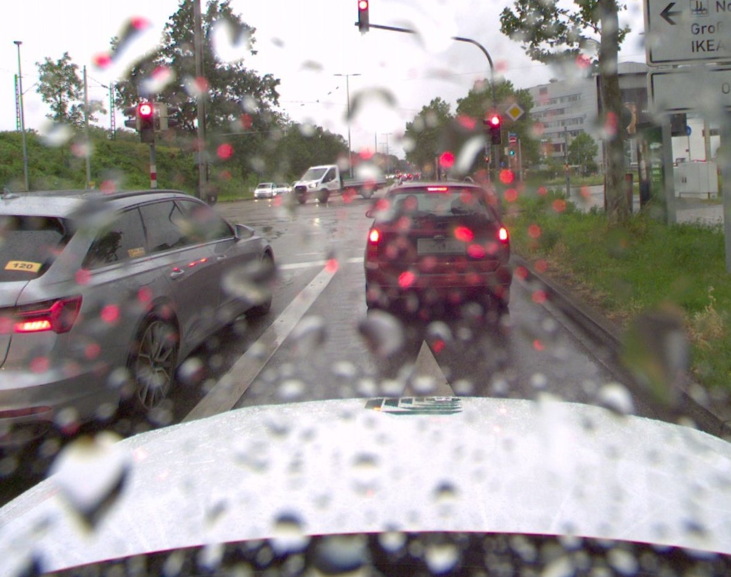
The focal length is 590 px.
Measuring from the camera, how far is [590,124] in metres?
6.73

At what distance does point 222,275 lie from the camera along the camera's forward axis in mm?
5367

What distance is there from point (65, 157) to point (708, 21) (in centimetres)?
5141

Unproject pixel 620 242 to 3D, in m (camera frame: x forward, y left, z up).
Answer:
(8.40, -3.76, 0.65)

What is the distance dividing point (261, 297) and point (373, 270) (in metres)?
1.26

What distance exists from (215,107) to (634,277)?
58.9 m

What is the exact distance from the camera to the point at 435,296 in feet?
20.4

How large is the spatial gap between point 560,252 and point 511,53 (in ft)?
11.8

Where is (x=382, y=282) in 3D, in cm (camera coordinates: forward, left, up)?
(627, -20, 8)

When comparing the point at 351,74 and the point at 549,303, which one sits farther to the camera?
the point at 351,74

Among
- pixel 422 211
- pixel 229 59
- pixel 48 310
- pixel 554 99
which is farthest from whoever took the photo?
pixel 229 59

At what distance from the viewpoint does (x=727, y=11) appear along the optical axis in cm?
597

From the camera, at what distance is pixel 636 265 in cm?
710

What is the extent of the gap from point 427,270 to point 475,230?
660 mm

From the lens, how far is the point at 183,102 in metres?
57.5

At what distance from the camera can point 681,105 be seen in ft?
20.6

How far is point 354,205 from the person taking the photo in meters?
6.27

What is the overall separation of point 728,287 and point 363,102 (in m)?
4.43

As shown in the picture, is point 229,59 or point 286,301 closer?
point 286,301

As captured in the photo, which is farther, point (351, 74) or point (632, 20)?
point (351, 74)

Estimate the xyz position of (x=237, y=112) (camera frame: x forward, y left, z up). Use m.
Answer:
(62.05, 13.62, 18.68)

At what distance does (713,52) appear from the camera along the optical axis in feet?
19.9

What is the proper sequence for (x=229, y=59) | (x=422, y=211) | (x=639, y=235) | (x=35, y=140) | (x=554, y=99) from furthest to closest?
(x=229, y=59)
(x=35, y=140)
(x=639, y=235)
(x=554, y=99)
(x=422, y=211)
